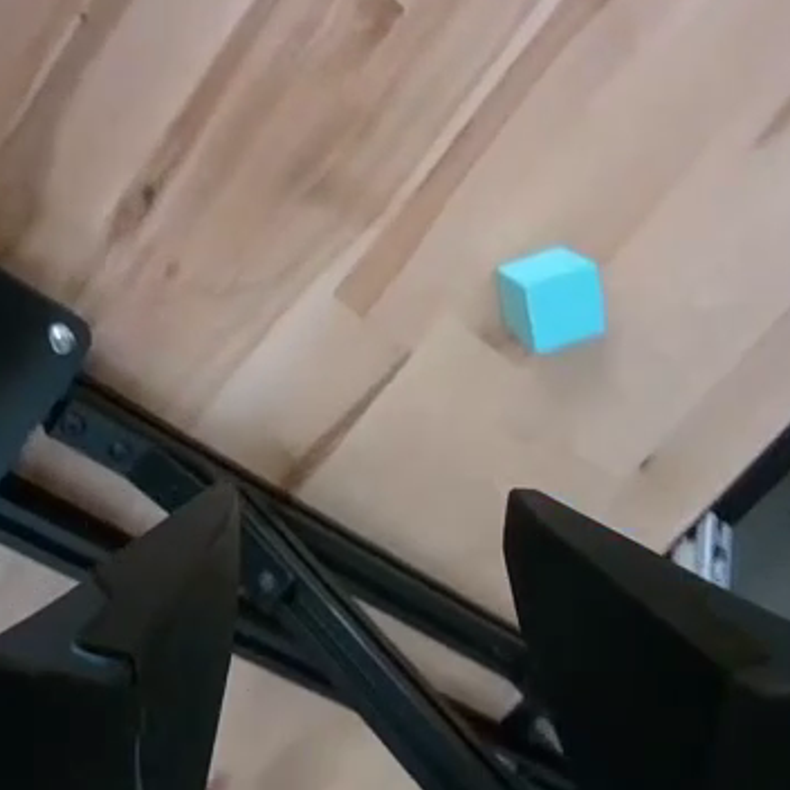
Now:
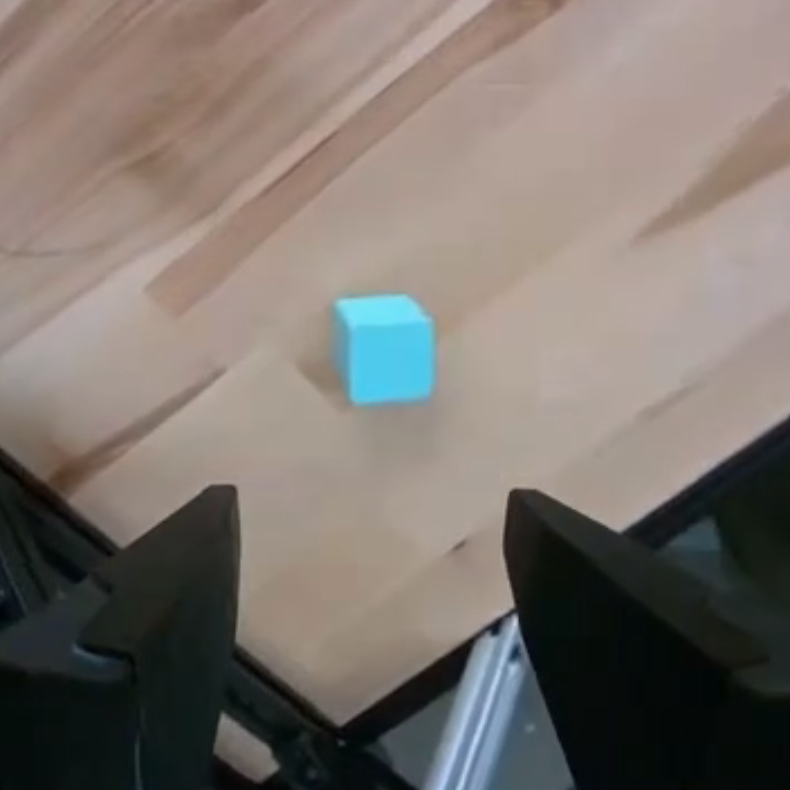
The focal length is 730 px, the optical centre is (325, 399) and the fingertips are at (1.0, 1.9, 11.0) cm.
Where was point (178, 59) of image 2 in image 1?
[332, 90]
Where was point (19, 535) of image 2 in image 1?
[279, 529]
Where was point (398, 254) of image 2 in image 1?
[546, 211]
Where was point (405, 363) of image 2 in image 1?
[576, 308]
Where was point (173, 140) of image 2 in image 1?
[337, 161]
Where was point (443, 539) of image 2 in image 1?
[631, 459]
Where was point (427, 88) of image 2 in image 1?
[543, 61]
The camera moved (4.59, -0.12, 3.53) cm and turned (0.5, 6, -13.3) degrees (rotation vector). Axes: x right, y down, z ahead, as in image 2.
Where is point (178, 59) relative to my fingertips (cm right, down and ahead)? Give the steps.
Match in image 1: (332, 90)
Lens distortion: small
Corrected for the turn = (332, 90) rotated by (-0.5, -6, 13.3) degrees = (326, 99)
Parallax in x = 326 - 178 = 148 px
Pixels from centre = 326 - 325 = 1 px
Depth = (focal length * move right - pixels from centre * move ahead) / parallax = (730 * 4.59 - 1 * 3.53) / 148 = (3350.7 - 3.53) / 148 = 3347.17 / 148 = 22.6 cm
Right of the camera = (x - centre x) * depth / focal length = (178 - 325) * 22.6 / 730 = -4.6 cm
Down from the camera = (y - centre y) * depth / focal length = (59 - 399) * 22.6 / 730 = -10.5 cm
Offset = (right, down, depth) - fingertips = (-4.6, -10.5, 22.6) - (1.0, 1.9, 11.0) = (-5.6, -12.4, 11.6) cm
If I closed now, would that point be between the fingertips? no
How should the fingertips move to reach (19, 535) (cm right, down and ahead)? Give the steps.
Match in image 1: (279, 529)
Lens distortion: small
Corrected for the turn = (279, 529) rotated by (-0.5, -6, 13.3) degrees = (172, 514)
Parallax in x = 172 - 19 = 153 px
Pixels from centre = 172 - 325 = -153 px
Depth = (focal length * move right - pixels from centre * move ahead) / parallax = (730 * 4.59 - (-153) * 3.53) / 153 = (3350.7 - (-540.09)) / 153 = 3890.79 / 153 = 25.4 cm
Right of the camera = (x - centre x) * depth / focal length = (19 - 325) * 25.4 / 730 = -10.6 cm
Down from the camera = (y - centre y) * depth / focal length = (535 - 399) * 25.4 / 730 = 4.7 cm
Offset = (right, down, depth) - fingertips = (-10.6, 4.7, 25.4) - (1.0, 1.9, 11.0) = (-11.6, 2.8, 14.4) cm
If I closed now, would that point be between the fingertips? no
